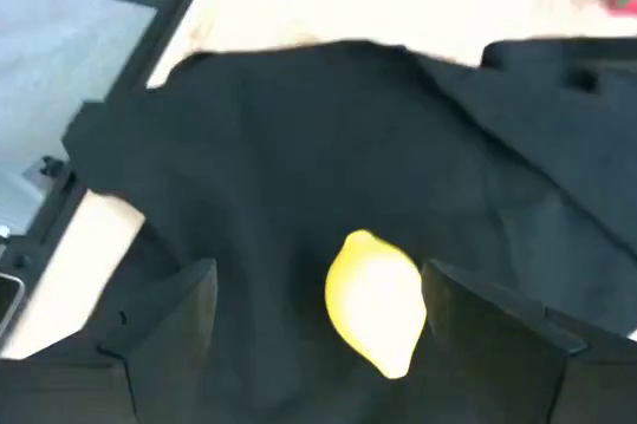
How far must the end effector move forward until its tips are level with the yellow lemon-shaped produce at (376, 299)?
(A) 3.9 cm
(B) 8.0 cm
A
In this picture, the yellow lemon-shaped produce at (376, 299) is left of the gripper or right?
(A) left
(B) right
B
